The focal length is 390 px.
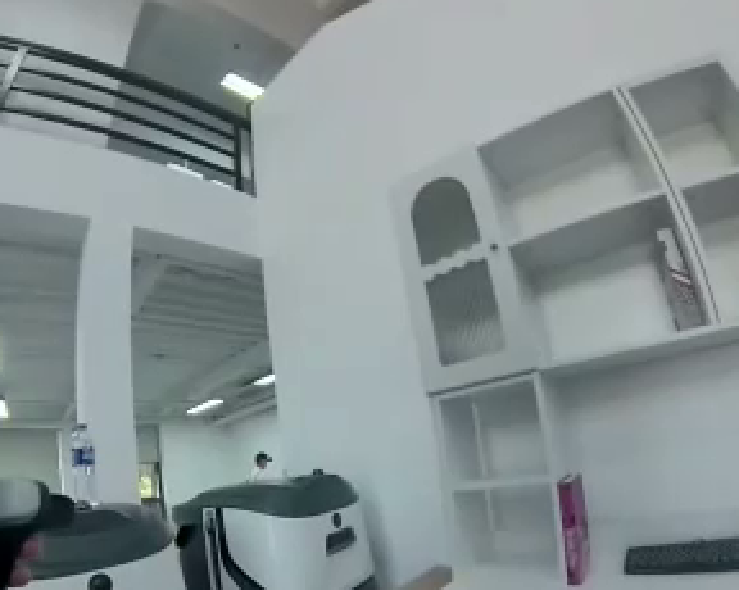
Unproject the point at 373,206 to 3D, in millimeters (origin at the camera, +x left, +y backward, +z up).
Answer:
(-19, -1901, 424)

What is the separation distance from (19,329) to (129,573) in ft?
11.272

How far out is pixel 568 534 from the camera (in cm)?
72.8

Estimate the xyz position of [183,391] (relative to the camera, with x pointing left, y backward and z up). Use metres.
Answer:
(2.886, -5.435, -1.371)

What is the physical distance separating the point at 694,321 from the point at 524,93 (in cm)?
109.2

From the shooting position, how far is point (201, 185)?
240.7cm

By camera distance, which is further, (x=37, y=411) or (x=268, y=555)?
(x=37, y=411)

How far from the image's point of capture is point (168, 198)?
86.09 inches

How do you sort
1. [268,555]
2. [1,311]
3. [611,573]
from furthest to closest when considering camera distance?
[1,311] → [268,555] → [611,573]

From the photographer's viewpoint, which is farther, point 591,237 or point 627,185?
point 627,185

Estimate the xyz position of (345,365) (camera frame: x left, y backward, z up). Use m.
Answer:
(0.114, -1.792, -0.326)

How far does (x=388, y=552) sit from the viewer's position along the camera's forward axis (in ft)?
4.477

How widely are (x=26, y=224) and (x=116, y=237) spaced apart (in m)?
0.469

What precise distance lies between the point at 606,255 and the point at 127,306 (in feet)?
6.669

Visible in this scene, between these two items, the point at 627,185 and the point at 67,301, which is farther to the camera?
the point at 67,301

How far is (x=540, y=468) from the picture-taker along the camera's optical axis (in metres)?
1.091

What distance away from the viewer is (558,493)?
773 mm

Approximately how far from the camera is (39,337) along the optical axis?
9.867ft

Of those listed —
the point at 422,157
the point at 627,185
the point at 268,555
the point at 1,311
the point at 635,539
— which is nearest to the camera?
the point at 635,539

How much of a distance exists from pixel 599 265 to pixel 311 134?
6.138 ft

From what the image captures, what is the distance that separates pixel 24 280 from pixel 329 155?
2.316 meters

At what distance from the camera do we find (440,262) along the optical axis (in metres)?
1.139

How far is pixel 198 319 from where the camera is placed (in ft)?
12.158
